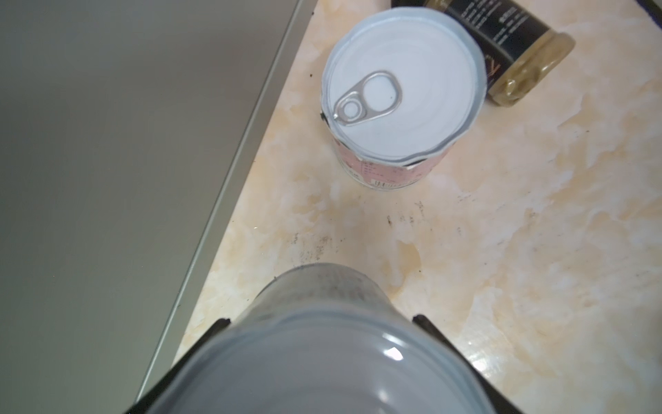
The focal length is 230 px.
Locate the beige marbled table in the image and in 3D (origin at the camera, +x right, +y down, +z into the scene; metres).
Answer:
(502, 251), at (0.113, 0.032, 0.145)

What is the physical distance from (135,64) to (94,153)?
3.6cm

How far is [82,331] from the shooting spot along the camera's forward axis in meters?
0.106

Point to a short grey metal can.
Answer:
[322,358]

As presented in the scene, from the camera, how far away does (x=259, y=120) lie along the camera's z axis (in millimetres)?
177

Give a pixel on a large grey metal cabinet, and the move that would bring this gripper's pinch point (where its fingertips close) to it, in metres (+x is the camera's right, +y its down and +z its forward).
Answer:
(107, 143), offset (-0.083, -0.070, -0.004)

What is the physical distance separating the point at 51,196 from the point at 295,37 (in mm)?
175

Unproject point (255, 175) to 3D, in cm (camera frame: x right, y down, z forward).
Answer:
(-5.2, -1.5, 18.3)

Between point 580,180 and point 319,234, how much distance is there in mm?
167

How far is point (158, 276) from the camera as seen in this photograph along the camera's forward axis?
0.137 metres

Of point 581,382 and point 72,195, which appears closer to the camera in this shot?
point 72,195

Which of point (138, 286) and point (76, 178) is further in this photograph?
point (138, 286)

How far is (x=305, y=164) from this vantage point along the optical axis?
0.177 metres

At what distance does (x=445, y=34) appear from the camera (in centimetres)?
10.9

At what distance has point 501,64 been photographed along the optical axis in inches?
5.25

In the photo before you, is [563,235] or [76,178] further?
[563,235]

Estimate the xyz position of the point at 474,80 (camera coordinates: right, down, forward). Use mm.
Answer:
(69, -49, 104)

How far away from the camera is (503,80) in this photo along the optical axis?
0.447ft

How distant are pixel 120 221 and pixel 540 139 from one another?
24.2 centimetres

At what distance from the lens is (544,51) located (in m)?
0.123
